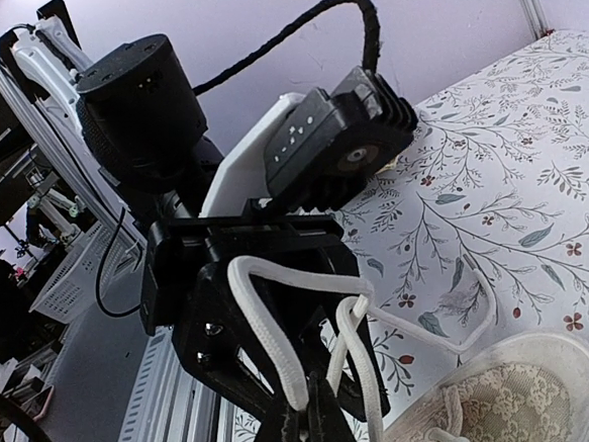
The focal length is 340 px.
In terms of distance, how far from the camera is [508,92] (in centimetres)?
40.9

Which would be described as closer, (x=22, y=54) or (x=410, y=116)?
(x=410, y=116)

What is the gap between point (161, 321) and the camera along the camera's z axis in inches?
5.77

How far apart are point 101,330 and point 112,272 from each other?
207 millimetres

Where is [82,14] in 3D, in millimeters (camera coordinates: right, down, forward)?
(-412, -395, 495)

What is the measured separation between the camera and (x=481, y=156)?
34.4 cm

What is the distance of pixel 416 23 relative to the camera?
1.787ft

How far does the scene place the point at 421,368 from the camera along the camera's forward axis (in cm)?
21.0

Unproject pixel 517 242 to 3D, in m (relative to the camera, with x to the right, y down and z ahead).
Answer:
(0.179, 0.018, 0.236)

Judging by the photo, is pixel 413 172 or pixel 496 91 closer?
pixel 413 172

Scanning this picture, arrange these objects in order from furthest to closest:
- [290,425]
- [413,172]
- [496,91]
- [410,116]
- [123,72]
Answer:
[496,91] → [413,172] → [123,72] → [410,116] → [290,425]

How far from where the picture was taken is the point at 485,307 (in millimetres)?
214

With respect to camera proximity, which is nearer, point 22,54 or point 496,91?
point 22,54

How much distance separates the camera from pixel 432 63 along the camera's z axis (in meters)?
0.583

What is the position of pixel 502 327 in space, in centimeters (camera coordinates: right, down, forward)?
(13.9, 7.2, 19.5)

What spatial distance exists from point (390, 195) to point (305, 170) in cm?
29.5

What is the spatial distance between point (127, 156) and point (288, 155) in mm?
101

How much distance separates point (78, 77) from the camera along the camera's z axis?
0.242 metres

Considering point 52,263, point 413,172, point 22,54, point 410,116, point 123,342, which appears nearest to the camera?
point 410,116

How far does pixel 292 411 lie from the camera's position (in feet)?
0.250

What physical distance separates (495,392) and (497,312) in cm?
8.9

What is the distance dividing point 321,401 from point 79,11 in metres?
0.742

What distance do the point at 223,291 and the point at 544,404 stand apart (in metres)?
0.148
